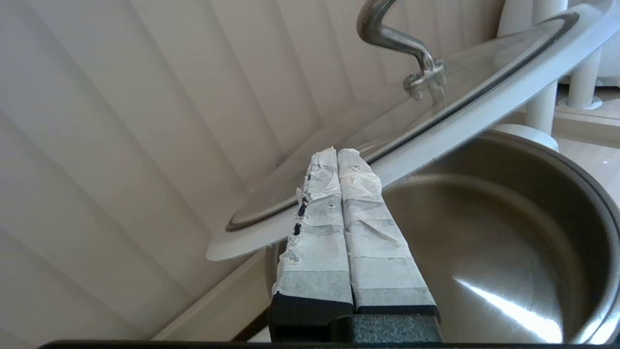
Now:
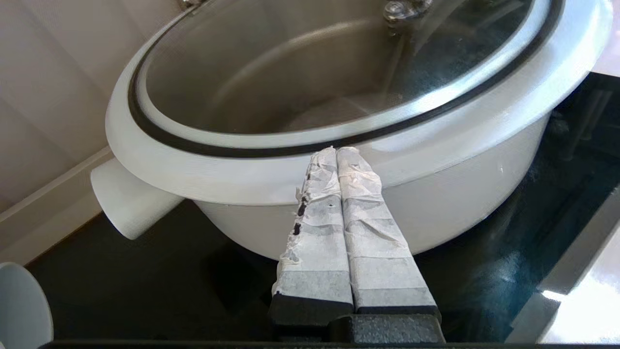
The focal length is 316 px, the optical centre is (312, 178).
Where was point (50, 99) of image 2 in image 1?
[191, 264]
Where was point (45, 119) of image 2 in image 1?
[186, 278]
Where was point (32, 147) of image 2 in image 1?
[173, 299]
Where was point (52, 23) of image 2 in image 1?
[202, 213]
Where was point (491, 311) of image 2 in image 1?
out of view
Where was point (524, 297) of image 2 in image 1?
out of view
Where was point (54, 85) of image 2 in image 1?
[195, 253]
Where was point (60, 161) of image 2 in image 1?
[189, 307]
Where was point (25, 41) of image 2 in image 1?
[184, 228]
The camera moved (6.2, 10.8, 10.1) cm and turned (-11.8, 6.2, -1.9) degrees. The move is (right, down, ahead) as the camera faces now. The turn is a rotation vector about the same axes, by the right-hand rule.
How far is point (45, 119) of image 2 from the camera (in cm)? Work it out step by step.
In image 1: (186, 278)
Lens distortion: small
Corrected for the turn = (186, 278) rotated by (11.8, -6.2, 1.9) degrees = (148, 208)
Parallax in x = 148 − 45 = 103 px
Pixels from centre = 148 − 312 = -164 px
Depth = (focal length × move right − pixels from centre × move ahead) / parallax = (316 × 6.2 − (-164) × 10.1) / 103 = (1959.2 − (-1656.4)) / 103 = 3615.6 / 103 = 35.1 cm
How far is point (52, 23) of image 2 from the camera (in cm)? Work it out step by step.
In image 1: (202, 213)
Lens distortion: small
Corrected for the turn = (202, 213) rotated by (11.8, -6.2, 1.9) degrees = (162, 143)
Parallax in y = 143 − 23 = 120 px
Pixels from centre = 143 − 178 = -35 px
Depth = (focal length × move down − pixels from centre × move ahead) / parallax = (316 × 10.8 − (-35) × 10.1) / 120 = (3412.8 − (-353.5)) / 120 = 3766.3 / 120 = 31.4 cm
